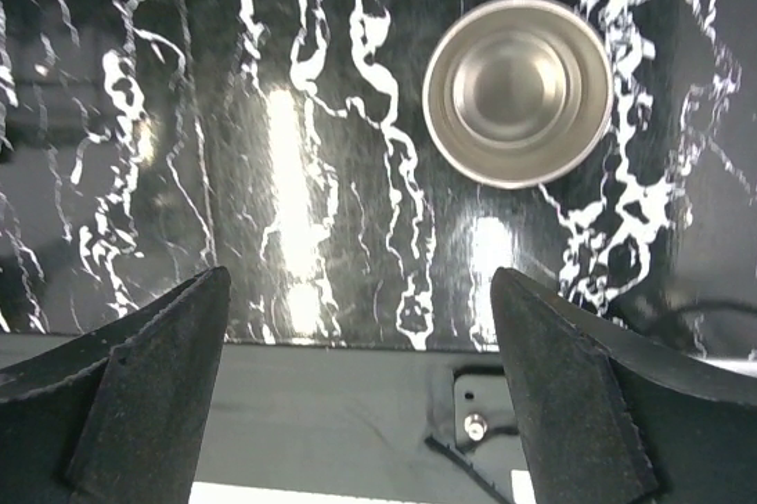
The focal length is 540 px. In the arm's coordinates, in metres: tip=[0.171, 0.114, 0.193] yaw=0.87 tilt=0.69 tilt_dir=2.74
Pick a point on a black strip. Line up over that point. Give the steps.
Black strip: pixel (332, 413)
Going straight down, the gripper lands at: (437, 176)
Offset right in the picture ≈ -0.070 m
Offset up in the picture ≈ -0.169 m
Picture right, in the arm's axes = (cos(yaw), sin(yaw)) = (cos(0.87), sin(0.87)) = (0.645, 0.764)
Picture up, in the arm's axes = (-sin(yaw), cos(yaw)) = (-0.764, 0.645)
Move = offset right × picture right + offset up × picture up = -0.070 × (0.645, 0.764) + (-0.169) × (-0.764, 0.645) = (0.084, -0.162) m
Goal = tip + move = (0.171, 0.114) + (0.084, -0.162) = (0.255, -0.048) m
Length of the move = √(0.084² + (-0.162)²) = 0.182 m
Already lined up (within 0.02 m)? 0.182 ≥ 0.02, so no
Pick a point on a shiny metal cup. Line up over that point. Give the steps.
Shiny metal cup: pixel (516, 90)
Going straight down, the gripper lands at: (437, 176)
Offset right in the picture ≈ 0.044 m
Offset up in the picture ≈ 0.049 m
Picture right, in the arm's axes = (cos(yaw), sin(yaw)) = (cos(0.87), sin(0.87)) = (0.645, 0.764)
Picture up, in the arm's axes = (-sin(yaw), cos(yaw)) = (-0.764, 0.645)
Move = offset right × picture right + offset up × picture up = 0.044 × (0.645, 0.764) + 0.049 × (-0.764, 0.645) = (-0.009, 0.065) m
Goal = tip + move = (0.171, 0.114) + (-0.009, 0.065) = (0.162, 0.179) m
Length of the move = √((-0.009)² + 0.065²) = 0.066 m
Already lined up (within 0.02 m)? 0.066 ≥ 0.02, so no
